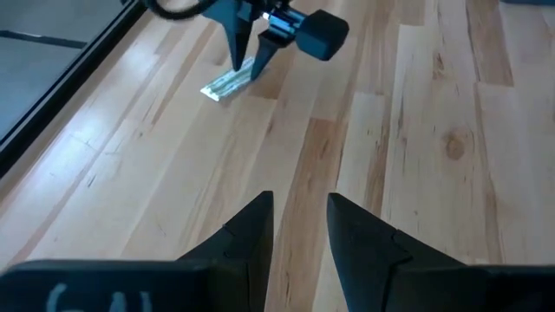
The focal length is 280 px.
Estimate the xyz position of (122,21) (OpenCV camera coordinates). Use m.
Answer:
(-0.248, -0.218, 0.440)

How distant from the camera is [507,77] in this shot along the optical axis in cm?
33.1

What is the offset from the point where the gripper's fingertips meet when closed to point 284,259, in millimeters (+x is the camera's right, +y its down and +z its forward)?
(-5, 69, 135)

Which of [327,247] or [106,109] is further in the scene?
[106,109]

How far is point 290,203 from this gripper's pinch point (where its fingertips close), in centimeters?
16.4

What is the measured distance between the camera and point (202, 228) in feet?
0.87

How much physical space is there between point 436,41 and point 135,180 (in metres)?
0.42

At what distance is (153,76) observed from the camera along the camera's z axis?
38.6 centimetres

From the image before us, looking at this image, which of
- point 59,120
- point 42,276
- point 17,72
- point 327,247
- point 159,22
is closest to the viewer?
point 42,276

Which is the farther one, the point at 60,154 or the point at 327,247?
the point at 60,154

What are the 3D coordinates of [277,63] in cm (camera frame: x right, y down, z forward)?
(-0.3, -12.8, 37.7)

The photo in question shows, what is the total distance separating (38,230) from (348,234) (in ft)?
1.09

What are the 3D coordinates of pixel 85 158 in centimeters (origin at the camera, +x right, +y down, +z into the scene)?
(-22.5, -0.1, 32.2)

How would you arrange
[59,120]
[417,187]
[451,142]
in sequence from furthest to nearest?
[59,120]
[451,142]
[417,187]

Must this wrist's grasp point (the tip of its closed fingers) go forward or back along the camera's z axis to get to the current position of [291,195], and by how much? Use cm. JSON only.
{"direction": "forward", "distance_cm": 16.6}

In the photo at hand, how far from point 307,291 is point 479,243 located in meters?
0.15

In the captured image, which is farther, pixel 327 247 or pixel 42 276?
pixel 327 247

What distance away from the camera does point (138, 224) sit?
0.27 m

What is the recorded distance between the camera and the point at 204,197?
0.28 meters

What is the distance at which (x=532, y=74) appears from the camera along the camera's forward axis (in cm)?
33.0

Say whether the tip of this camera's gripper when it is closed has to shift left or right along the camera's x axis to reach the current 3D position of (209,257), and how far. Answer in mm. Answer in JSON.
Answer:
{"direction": "left", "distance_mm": 25}

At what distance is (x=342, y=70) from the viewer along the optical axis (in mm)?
360

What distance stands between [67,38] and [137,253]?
2440 mm

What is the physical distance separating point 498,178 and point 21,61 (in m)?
2.68

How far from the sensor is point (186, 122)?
13.26 inches

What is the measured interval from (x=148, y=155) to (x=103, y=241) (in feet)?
0.32

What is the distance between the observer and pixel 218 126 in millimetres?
329
